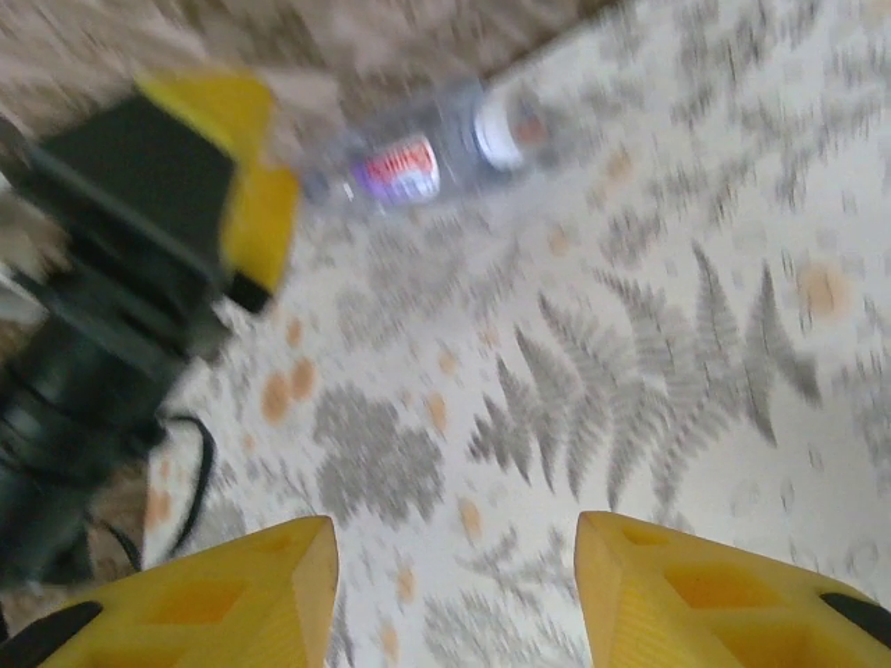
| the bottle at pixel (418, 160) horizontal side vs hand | left |
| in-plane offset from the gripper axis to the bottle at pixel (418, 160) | left by 15 millimeters, up by 35 millimeters |
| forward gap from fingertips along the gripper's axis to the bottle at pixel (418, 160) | 213 millimeters |
